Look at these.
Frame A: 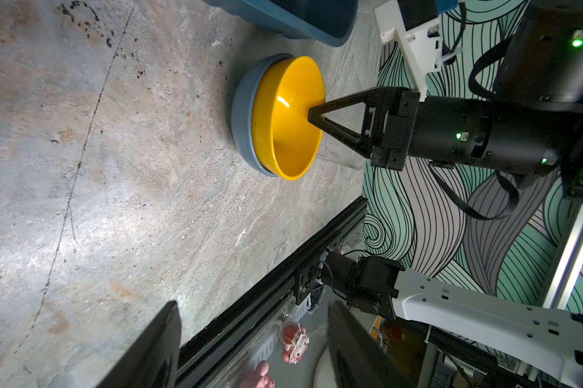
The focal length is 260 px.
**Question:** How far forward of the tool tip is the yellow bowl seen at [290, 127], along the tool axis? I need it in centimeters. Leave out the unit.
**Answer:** 23.2

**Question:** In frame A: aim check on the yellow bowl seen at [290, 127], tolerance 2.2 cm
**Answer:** No.

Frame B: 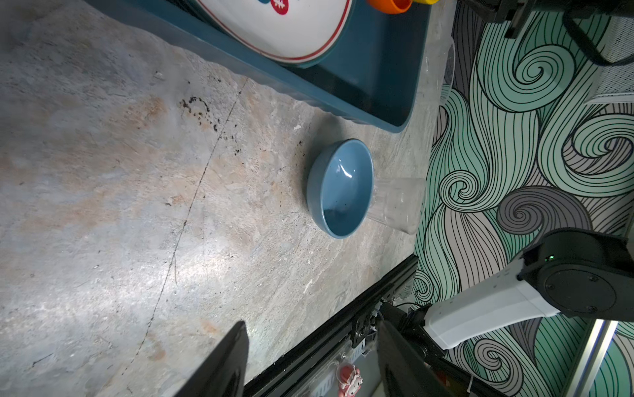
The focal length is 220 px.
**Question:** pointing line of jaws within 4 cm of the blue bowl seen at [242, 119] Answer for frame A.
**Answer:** Yes.

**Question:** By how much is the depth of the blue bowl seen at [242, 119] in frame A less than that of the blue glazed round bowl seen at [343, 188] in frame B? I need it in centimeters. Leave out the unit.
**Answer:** 9.2

